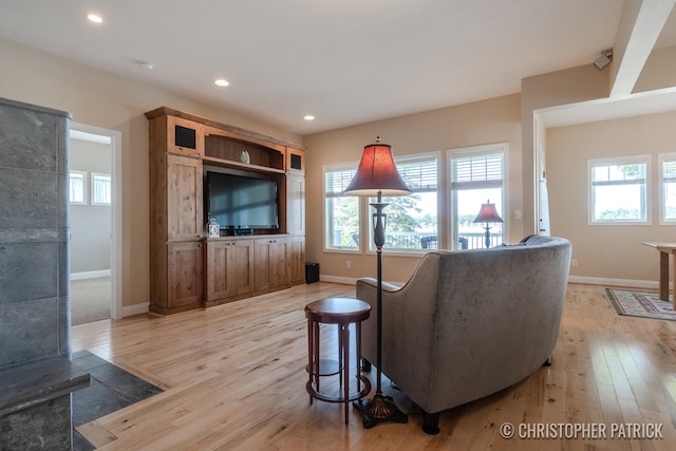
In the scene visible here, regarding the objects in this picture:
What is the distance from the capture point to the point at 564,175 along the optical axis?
5.99 meters

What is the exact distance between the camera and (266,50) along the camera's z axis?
3.33 meters

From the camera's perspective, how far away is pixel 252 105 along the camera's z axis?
4863 millimetres

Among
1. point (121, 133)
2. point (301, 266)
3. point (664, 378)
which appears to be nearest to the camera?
point (664, 378)

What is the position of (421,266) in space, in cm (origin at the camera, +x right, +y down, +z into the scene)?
(42, 21, 167)

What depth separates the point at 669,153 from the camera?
5227 mm

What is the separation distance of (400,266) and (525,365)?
3.49 m

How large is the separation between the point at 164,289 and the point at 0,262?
2.74 meters

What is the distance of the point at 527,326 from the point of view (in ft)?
6.40

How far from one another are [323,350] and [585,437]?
1.82 metres

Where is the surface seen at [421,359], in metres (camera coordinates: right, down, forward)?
(0.42, 0.67, 1.68)

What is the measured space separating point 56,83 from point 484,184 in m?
5.25

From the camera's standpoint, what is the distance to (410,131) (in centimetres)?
541

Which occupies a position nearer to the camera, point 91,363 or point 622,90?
point 91,363

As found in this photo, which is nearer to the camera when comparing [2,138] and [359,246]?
[2,138]

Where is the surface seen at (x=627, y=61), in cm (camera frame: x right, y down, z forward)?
(242, -137, 280)

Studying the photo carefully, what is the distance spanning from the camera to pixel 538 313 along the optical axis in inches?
78.6

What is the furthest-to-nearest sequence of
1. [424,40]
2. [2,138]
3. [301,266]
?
[301,266]
[424,40]
[2,138]

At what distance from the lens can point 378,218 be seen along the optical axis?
192cm

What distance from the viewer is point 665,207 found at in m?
5.30

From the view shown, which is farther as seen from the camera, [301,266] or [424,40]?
[301,266]

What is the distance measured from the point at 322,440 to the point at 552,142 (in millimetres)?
6480

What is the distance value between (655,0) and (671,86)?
1.91 metres
